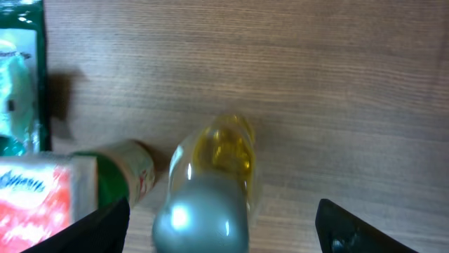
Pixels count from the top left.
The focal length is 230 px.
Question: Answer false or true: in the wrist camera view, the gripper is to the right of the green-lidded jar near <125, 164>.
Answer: True.

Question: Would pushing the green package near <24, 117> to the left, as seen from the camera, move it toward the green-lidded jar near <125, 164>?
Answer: No.

